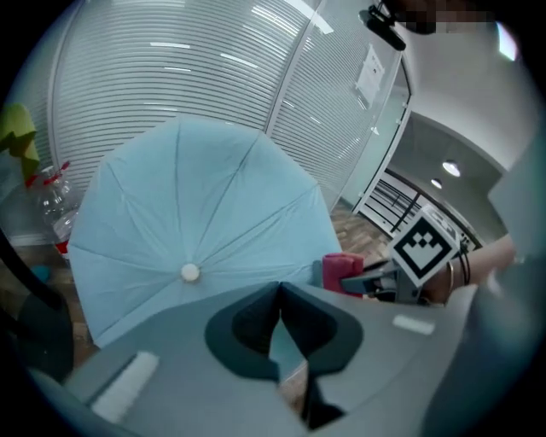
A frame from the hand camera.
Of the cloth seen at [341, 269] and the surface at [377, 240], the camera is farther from the surface at [377, 240].
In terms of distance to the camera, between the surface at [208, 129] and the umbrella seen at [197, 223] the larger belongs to the surface at [208, 129].
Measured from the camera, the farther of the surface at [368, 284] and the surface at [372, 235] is the surface at [372, 235].
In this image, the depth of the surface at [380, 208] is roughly 189.4 cm.
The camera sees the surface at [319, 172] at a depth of 103.4 cm.
